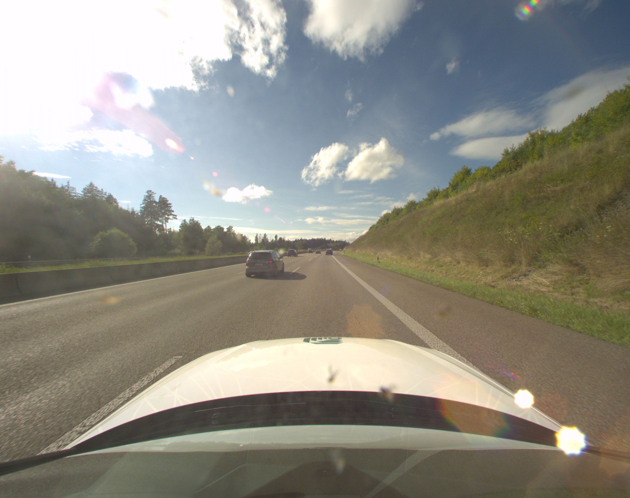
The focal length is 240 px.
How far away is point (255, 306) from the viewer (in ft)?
21.4

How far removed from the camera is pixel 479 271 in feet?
39.6

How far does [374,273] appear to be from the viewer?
49.5 feet

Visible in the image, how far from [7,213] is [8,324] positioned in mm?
50678

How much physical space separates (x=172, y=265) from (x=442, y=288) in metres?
16.8

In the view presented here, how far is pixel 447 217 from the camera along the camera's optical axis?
2786cm

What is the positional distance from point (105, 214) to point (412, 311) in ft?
258

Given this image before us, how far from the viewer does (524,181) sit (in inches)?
690

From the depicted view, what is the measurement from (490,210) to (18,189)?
6575 centimetres

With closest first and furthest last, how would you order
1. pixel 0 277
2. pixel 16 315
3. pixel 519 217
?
pixel 16 315 → pixel 0 277 → pixel 519 217

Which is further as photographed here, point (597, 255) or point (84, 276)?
point (84, 276)

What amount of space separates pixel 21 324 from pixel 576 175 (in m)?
23.9

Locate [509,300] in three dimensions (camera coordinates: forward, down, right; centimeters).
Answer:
(629, 140, 507)

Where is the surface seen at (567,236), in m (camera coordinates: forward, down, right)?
(9.08, -0.42, 9.55)

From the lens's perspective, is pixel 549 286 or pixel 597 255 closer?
pixel 597 255

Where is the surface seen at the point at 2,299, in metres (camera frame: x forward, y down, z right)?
(7.65, 1.65, -10.28)

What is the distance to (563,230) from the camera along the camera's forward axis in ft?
34.0

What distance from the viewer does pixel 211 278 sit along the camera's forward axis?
43.4 ft

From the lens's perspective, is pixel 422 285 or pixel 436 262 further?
pixel 436 262

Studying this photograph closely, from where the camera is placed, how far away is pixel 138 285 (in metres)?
10.7

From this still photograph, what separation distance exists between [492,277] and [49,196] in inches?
2803

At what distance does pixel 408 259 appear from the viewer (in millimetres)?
22889

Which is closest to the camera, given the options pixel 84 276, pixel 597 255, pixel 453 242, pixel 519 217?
pixel 597 255
